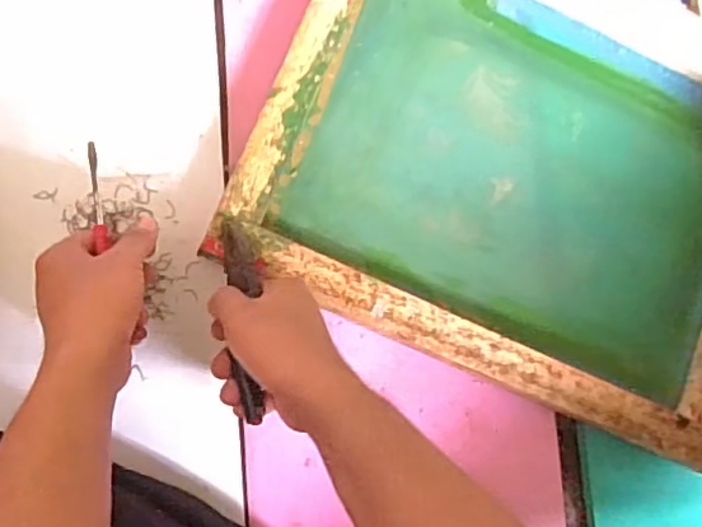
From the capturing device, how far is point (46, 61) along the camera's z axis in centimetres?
54.3

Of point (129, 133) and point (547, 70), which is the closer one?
point (129, 133)

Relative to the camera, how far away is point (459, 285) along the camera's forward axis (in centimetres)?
61.8

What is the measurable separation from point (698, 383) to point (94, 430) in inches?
19.71

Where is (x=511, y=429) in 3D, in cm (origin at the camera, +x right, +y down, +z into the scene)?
(12.8, 13.8, 61.4)

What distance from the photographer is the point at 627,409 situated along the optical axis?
1.989ft

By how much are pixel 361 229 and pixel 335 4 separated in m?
0.183

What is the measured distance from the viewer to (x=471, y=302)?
2.036ft

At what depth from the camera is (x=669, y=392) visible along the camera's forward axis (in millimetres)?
657

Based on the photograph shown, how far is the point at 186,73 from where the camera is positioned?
57.5cm

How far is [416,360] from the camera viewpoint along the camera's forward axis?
60.2cm

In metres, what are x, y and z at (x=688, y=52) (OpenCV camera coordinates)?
(0.292, -0.187, 0.682)

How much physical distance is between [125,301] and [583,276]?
401 mm

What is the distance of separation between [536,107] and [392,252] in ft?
0.613

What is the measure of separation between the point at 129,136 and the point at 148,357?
0.177 metres

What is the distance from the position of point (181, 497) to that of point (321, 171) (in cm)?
28.3

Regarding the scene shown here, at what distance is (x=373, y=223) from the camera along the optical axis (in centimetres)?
60.1

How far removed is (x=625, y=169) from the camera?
0.659m

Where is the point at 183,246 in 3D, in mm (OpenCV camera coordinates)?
(-138, -14, 560)
